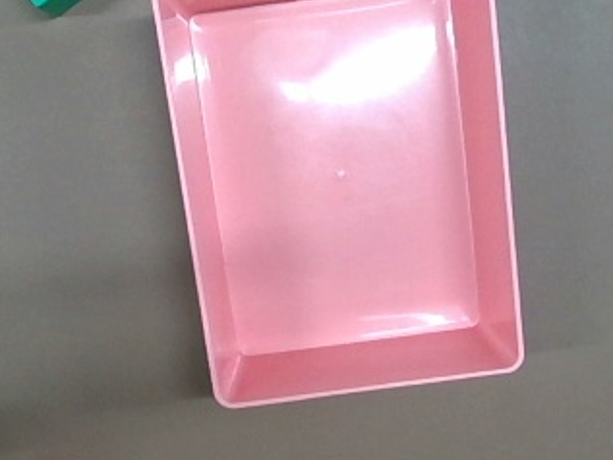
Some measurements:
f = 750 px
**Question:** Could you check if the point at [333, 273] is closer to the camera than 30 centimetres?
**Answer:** no

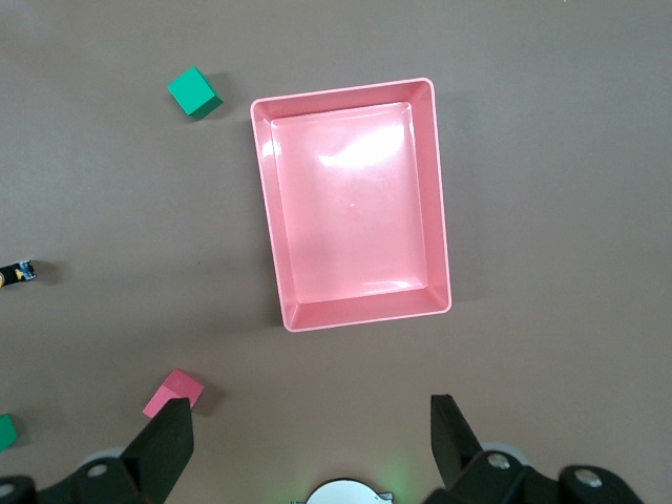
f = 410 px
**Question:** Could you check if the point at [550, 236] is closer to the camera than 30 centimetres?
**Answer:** no

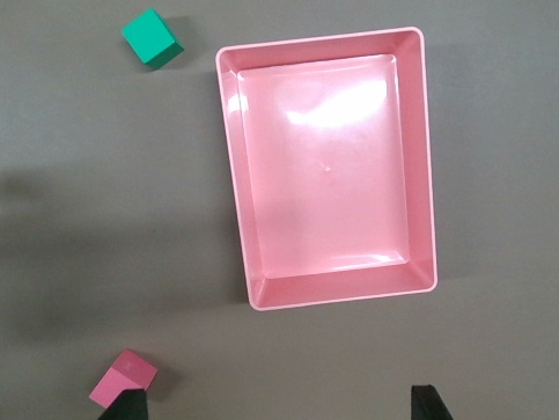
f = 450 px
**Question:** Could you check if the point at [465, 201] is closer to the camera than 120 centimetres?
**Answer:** yes

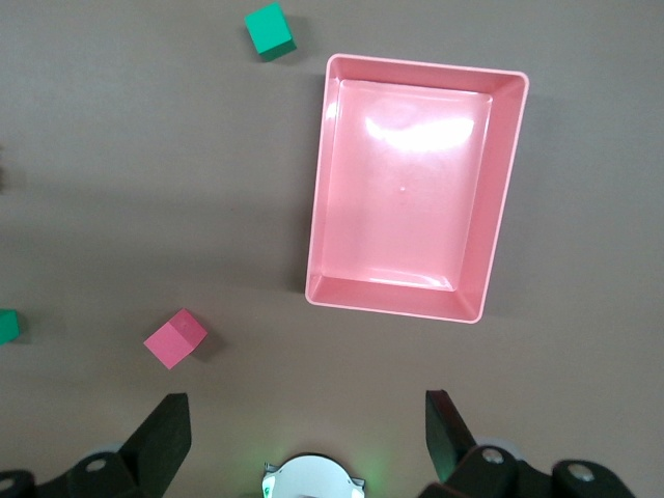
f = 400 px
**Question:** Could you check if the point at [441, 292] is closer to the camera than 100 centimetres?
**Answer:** yes

